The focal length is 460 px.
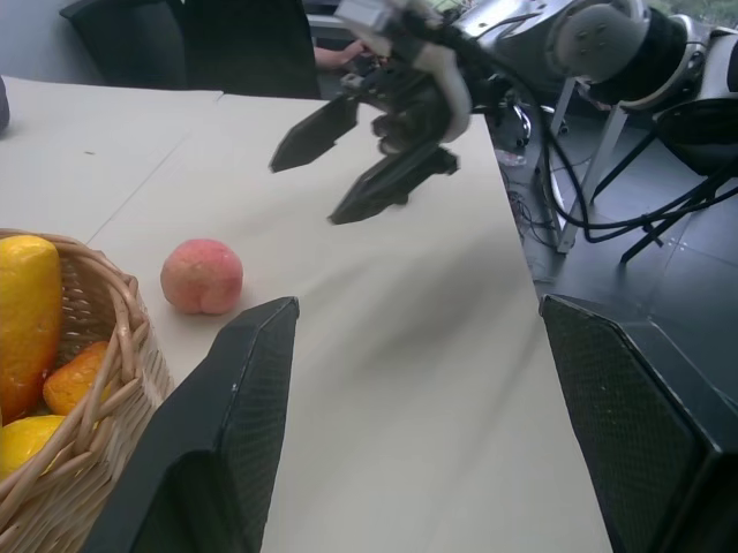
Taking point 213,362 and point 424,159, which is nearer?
point 213,362

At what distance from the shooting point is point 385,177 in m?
0.276

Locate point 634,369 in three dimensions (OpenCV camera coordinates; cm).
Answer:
(4.0, 1.4, 6.7)

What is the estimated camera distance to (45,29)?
0.822m

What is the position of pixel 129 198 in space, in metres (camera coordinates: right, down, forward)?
(-0.243, -0.082, 0.459)

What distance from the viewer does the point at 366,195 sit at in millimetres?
271

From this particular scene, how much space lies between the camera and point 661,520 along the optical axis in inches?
2.46

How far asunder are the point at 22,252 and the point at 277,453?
226 mm

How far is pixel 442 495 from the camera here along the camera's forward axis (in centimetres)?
24.7

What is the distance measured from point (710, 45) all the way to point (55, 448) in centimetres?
41.9

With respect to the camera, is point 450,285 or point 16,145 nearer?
point 450,285

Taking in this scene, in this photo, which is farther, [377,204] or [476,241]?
[476,241]

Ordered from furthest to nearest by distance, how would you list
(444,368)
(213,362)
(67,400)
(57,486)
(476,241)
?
(476,241)
(444,368)
(67,400)
(57,486)
(213,362)

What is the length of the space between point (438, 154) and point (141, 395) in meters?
0.217

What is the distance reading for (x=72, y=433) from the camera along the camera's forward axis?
156mm

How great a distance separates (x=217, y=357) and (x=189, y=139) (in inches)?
22.08

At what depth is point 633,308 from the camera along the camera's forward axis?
4.338ft

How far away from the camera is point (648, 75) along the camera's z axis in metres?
0.293

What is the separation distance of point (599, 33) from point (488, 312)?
20.1 cm

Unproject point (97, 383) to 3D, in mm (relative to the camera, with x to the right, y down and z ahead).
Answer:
(-98, 38, 164)

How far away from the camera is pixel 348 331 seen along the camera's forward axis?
33.3 cm

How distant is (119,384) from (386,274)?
0.784 feet

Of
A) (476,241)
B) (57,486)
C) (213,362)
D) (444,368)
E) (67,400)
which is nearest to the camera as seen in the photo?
(213,362)
